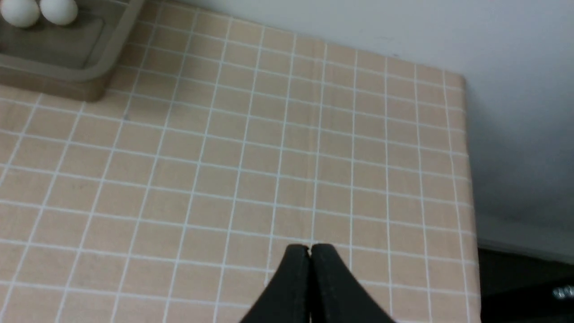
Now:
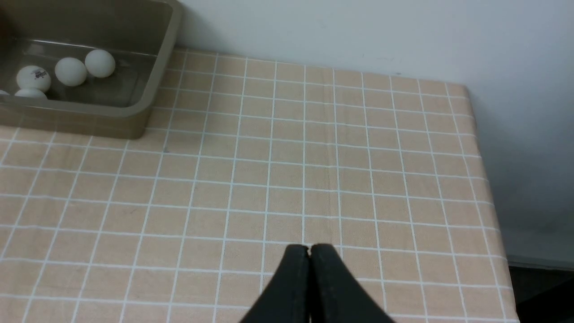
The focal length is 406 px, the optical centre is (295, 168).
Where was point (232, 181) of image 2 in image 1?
[200, 160]
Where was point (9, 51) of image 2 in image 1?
out of view
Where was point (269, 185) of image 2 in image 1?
[240, 168]
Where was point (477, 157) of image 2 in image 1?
[464, 155]
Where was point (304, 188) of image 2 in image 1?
[279, 175]
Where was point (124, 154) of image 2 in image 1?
[78, 119]
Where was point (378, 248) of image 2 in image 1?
[350, 245]
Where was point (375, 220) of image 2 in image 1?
[350, 215]
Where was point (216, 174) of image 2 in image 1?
[182, 150]
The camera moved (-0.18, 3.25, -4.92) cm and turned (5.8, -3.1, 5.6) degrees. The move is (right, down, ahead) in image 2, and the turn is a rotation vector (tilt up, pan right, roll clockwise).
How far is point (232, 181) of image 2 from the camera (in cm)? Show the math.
In image 1: (200, 160)
Lens distortion: small
Corrected for the turn = (200, 160) rotated by (-5.8, 3.1, -5.6) degrees = (224, 209)
Shift in y = 209 - 181 = 28 px
Pixels from centre = 209 - 168 = 41 px
Depth = (focal length × move down - pixels from centre × move ahead) / shift = (406 × 3.25 - 41 × (-4.92)) / 28 = (1319.5 - (-201.72)) / 28 = 1521.22 / 28 = 54.3 cm
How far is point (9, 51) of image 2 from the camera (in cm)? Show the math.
In image 1: out of view, so can't triangulate
Depth by eye ≈ 61.4 cm
